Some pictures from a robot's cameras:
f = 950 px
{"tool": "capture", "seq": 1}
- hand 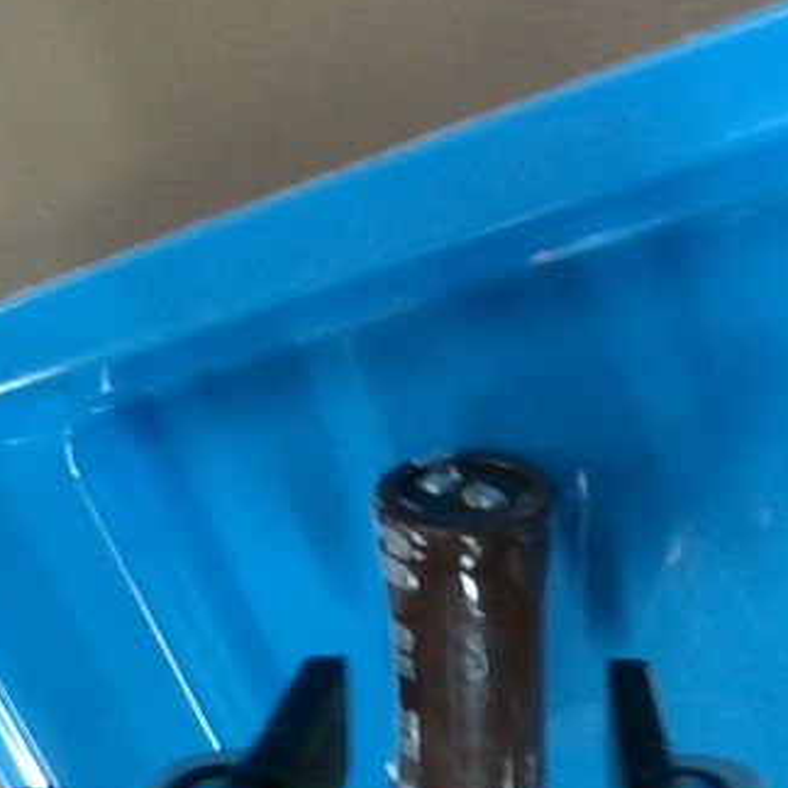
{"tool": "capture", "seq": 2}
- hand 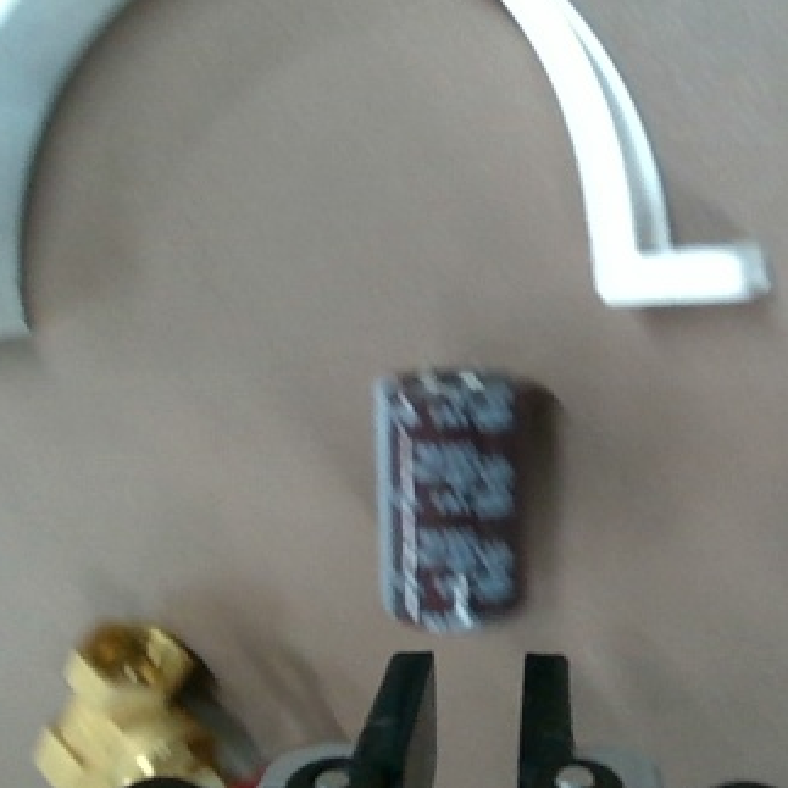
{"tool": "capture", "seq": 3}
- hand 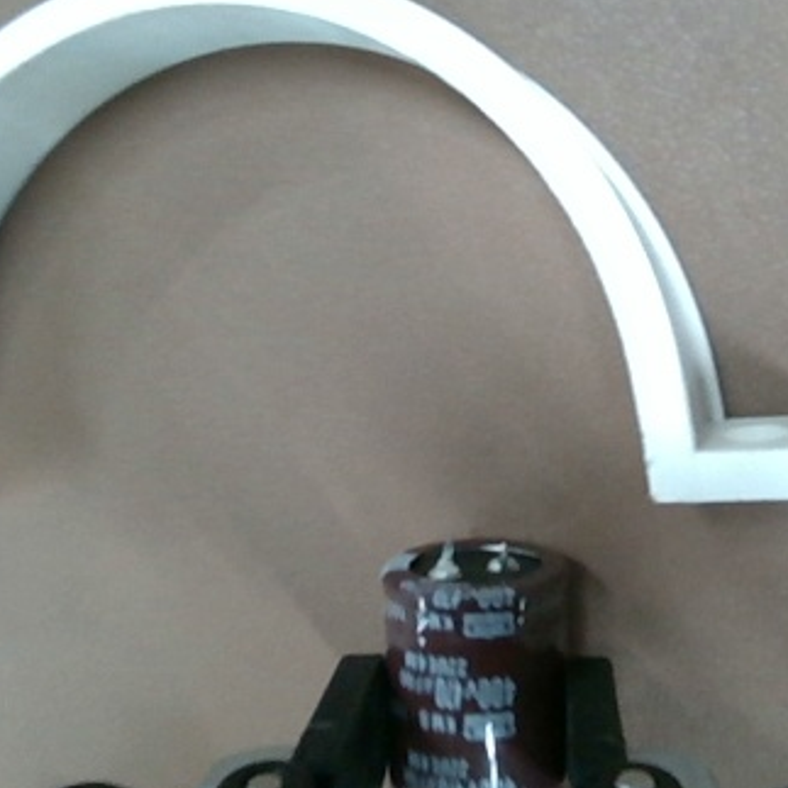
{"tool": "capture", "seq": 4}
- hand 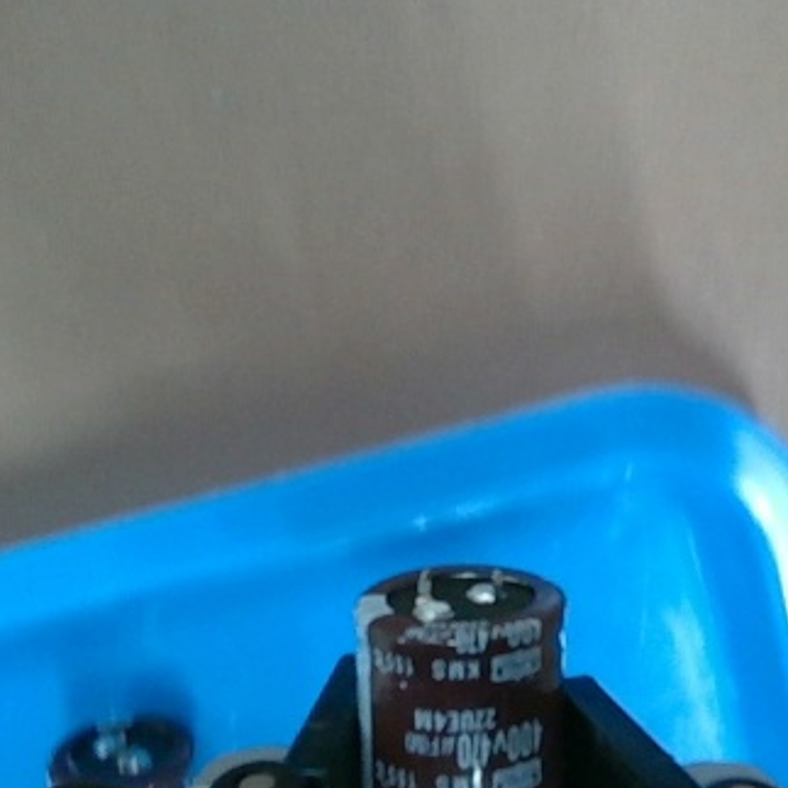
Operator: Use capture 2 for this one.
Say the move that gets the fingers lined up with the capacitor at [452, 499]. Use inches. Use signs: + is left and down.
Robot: (0.2, -1.5)
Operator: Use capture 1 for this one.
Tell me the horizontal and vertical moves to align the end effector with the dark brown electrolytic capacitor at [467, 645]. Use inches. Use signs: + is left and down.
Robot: (0.0, -0.9)
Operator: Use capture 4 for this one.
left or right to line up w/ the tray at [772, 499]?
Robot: right
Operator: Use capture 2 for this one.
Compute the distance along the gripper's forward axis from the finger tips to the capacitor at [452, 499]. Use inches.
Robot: 0.8
